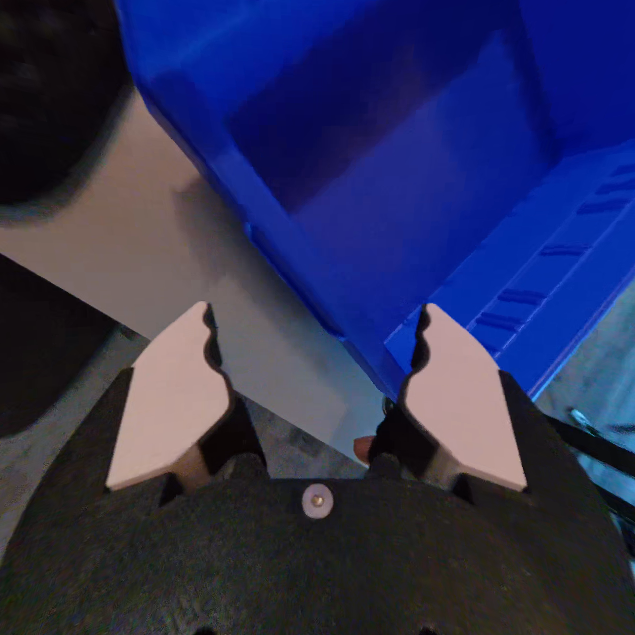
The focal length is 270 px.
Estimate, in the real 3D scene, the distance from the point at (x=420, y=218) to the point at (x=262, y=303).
13.8 cm.
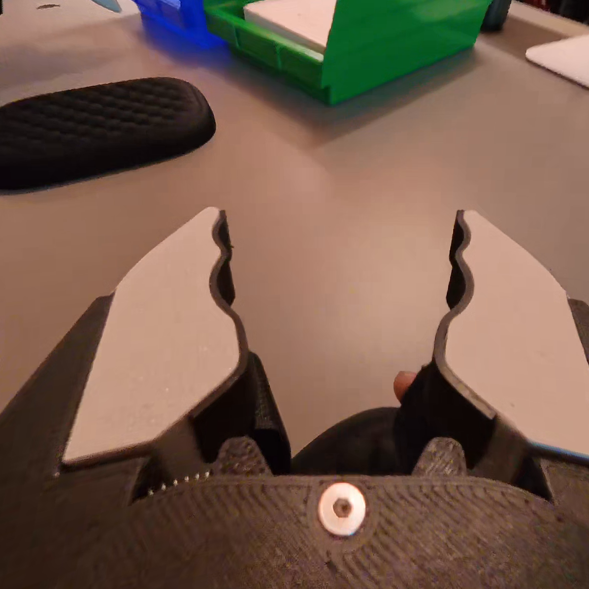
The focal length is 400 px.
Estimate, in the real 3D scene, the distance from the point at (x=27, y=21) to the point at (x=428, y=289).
67.2 cm.
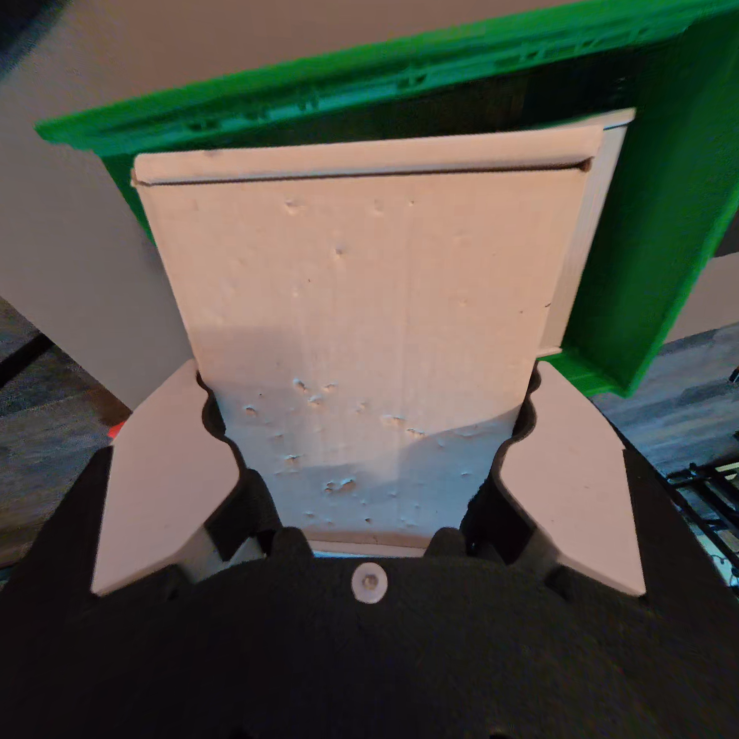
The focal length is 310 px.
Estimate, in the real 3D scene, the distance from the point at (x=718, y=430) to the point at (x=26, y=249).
297.1 cm.
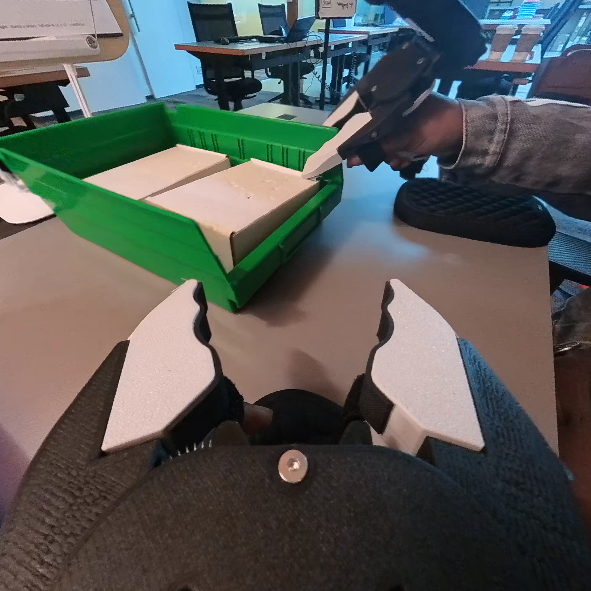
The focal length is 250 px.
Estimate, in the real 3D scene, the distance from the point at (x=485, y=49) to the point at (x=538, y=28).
166.0 cm.
